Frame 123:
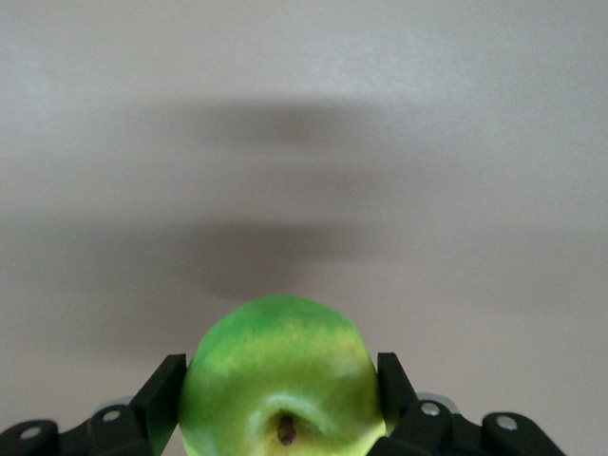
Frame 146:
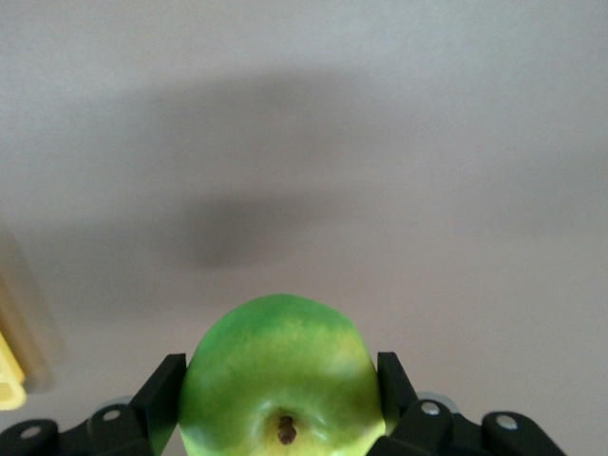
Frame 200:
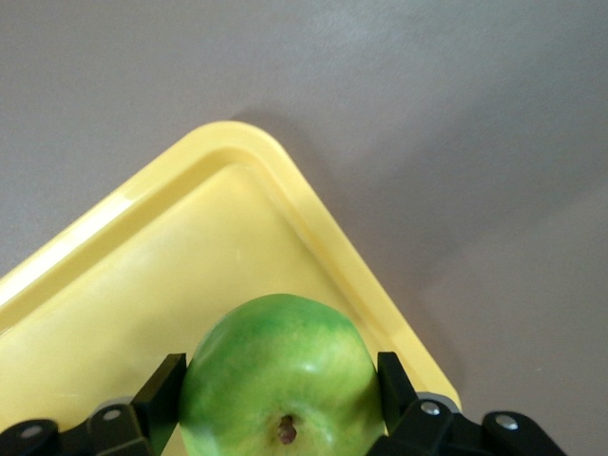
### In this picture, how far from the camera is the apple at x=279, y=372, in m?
Roughly 0.126m from the viewpoint.

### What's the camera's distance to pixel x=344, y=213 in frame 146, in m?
Looks like 0.394m.

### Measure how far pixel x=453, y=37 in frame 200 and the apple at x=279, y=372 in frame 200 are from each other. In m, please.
Estimated: 0.211m.

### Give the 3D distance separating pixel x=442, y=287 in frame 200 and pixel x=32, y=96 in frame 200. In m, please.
I'd say 0.284m.

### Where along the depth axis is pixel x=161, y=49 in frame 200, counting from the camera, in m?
About 0.210m from the camera.

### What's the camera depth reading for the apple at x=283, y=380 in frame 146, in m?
About 0.126m from the camera.

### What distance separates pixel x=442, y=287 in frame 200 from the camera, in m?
I'd say 0.256m.

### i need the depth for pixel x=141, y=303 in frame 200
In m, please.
Its depth is about 0.242m.

